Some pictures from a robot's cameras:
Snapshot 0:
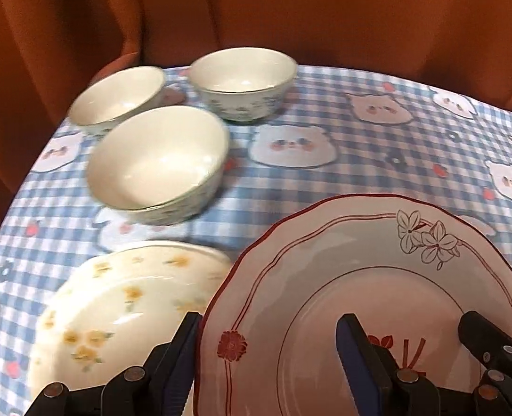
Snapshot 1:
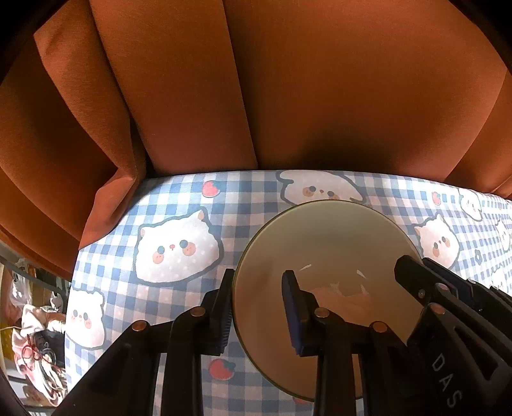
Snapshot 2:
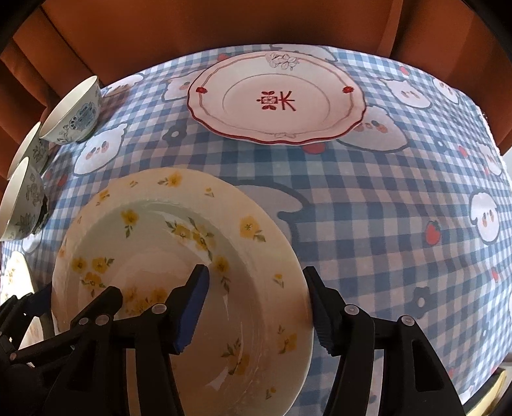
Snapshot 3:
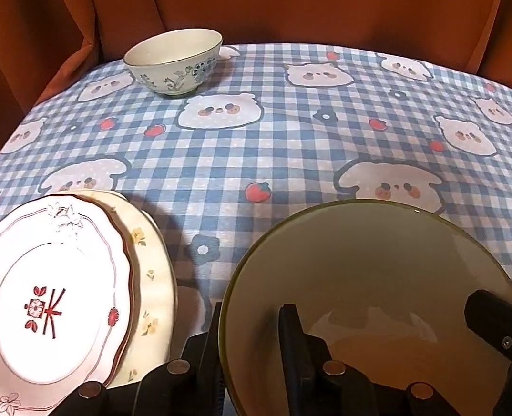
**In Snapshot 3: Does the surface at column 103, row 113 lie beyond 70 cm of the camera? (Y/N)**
N.

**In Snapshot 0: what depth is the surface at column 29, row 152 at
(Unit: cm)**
Around 50.3 cm.

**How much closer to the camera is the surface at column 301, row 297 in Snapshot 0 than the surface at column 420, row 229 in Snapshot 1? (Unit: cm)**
7.2 cm.

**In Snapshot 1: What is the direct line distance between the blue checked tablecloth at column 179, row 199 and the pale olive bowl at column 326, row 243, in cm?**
Around 17.6 cm.

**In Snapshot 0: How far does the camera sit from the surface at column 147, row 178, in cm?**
Around 26.3 cm.

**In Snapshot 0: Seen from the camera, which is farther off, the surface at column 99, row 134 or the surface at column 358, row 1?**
The surface at column 358, row 1.

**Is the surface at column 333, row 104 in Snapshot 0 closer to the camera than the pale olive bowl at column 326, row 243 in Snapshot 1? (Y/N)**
N.

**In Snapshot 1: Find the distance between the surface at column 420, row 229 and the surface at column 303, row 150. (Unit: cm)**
Around 18.6 cm.

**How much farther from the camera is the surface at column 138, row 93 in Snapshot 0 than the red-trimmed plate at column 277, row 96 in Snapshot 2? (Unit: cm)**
14.0 cm.

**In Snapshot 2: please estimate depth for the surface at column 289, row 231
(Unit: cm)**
Around 14.4 cm.

